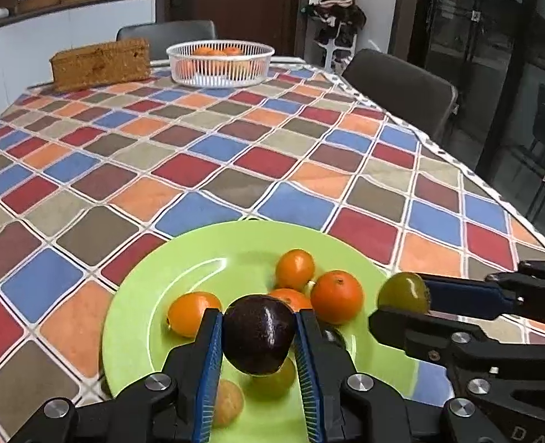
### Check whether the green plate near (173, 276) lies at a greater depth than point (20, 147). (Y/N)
N

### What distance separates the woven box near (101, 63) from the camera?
27.0 inches

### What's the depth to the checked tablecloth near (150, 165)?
16.3 inches

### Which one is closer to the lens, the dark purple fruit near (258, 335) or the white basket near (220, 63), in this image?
The dark purple fruit

